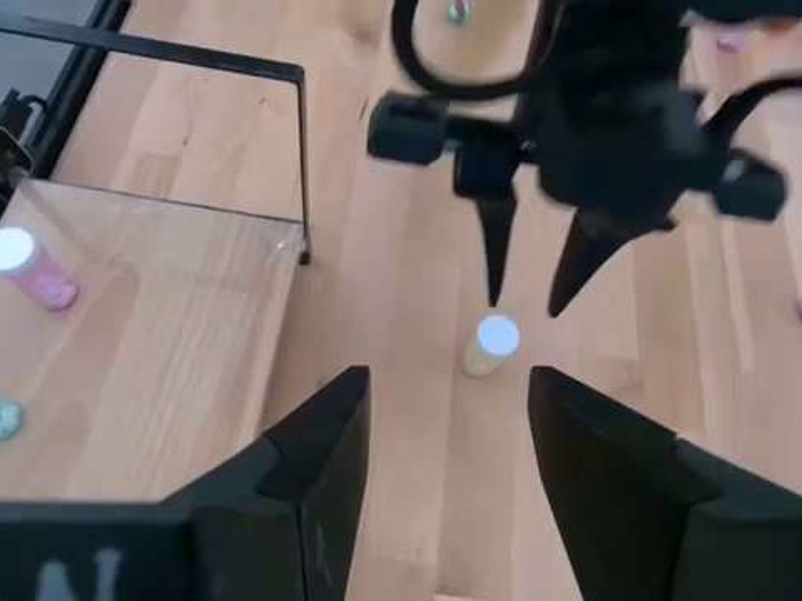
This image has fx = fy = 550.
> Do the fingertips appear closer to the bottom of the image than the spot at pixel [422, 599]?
no
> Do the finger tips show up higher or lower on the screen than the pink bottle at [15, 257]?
lower
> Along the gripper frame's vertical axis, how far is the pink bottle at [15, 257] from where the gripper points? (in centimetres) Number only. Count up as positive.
-2.4
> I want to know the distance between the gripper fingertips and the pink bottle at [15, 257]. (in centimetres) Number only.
27.1
